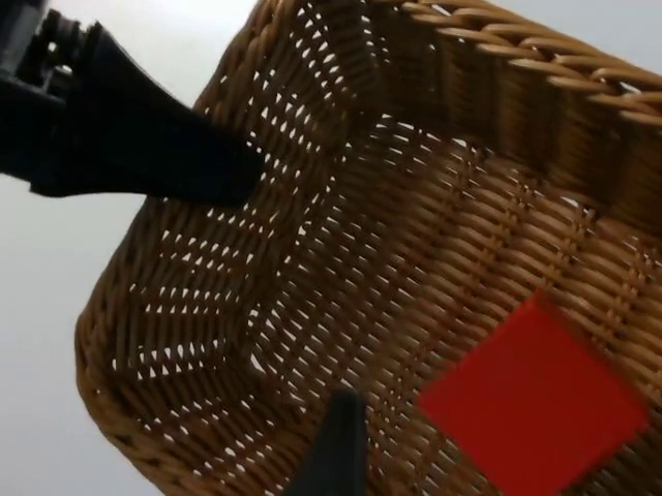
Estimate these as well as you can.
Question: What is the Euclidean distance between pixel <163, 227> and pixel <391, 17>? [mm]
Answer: 124

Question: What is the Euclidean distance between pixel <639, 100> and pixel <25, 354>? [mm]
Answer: 384

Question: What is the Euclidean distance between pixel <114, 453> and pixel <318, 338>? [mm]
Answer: 158

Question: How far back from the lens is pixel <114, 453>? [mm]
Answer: 390

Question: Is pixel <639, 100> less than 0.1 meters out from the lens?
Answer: No.

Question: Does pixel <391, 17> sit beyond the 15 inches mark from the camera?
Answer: No.

